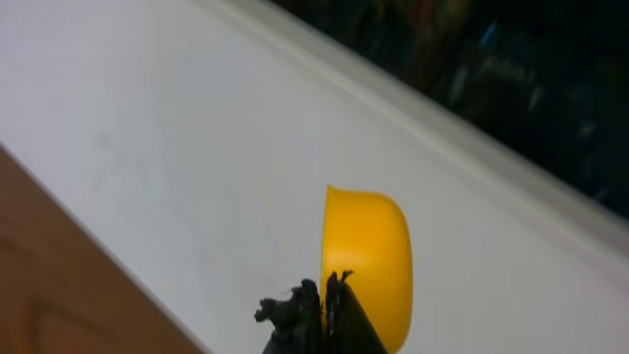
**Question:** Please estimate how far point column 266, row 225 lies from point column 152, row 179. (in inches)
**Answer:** 6.1

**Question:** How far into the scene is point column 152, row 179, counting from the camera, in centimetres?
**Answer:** 42.0

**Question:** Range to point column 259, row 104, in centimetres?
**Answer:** 34.1

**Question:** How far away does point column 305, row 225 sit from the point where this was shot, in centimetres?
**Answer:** 34.6

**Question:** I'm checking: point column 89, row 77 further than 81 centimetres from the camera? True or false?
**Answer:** false

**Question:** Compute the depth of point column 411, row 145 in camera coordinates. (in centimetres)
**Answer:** 29.4

